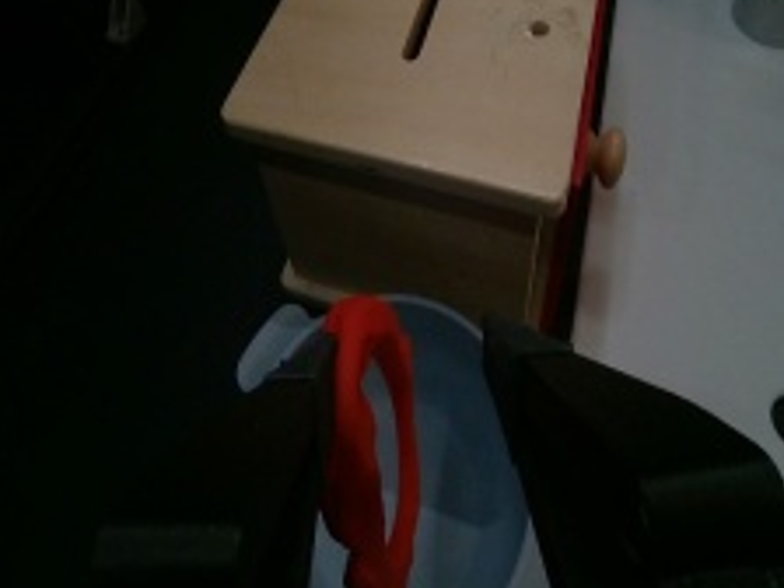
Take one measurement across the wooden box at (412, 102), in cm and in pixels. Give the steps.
Physical size ≈ 14.3 cm
Edges: (239, 78), (579, 125)
Apparent size = √((579 - 239)² + (125 - 78)²) = 343 px
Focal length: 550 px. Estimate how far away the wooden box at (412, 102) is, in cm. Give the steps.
Distance = focal length · physical size / apparent size = 550 · 14.3 / 343 = 22.9 cm
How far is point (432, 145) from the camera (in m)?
0.211
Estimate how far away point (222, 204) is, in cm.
34.6
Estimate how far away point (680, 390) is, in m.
0.262
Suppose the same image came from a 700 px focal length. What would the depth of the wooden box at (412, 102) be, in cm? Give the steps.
Distance = focal length · physical size / apparent size = 700 · 14.3 / 343 = 29.2 cm
